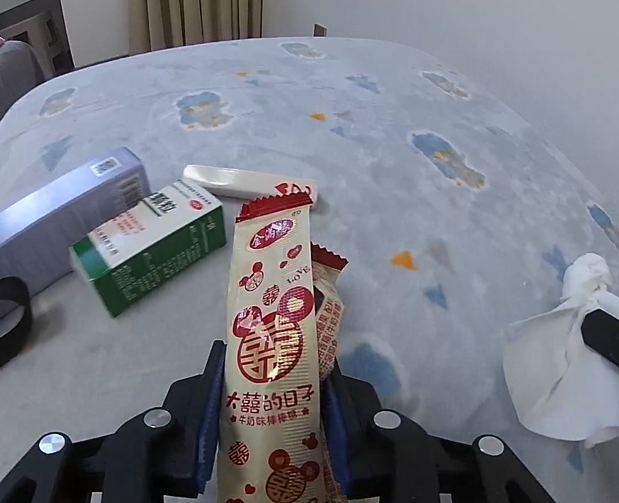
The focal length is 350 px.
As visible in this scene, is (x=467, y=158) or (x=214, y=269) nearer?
(x=214, y=269)

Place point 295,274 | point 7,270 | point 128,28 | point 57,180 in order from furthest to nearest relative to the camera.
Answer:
point 128,28 → point 57,180 → point 7,270 → point 295,274

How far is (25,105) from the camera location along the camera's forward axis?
322mm

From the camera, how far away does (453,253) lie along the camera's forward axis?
8.40 inches

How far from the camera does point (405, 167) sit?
0.270m

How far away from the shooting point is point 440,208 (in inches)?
9.49

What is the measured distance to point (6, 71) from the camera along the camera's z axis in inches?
21.92

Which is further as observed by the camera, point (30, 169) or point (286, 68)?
point (286, 68)

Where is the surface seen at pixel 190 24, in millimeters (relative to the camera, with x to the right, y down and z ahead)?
(-572, -1195, 1453)

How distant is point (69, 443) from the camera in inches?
2.19

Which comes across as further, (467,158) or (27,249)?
(467,158)

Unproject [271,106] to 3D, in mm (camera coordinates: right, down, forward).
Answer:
(-34, -142, 318)

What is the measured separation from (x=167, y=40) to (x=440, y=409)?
195.7 centimetres

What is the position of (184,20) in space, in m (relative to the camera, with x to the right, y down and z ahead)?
(-0.600, -1.208, 1.429)

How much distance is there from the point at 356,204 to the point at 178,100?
0.224m

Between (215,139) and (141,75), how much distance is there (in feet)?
0.694

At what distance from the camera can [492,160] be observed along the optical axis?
1.001 feet

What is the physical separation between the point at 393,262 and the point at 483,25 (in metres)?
0.665

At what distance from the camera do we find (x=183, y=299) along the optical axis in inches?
6.67

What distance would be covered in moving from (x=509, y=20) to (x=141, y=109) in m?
0.663

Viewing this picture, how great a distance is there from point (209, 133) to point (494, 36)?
24.65 inches

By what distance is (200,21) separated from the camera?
1470mm

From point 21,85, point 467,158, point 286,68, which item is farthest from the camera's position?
point 21,85
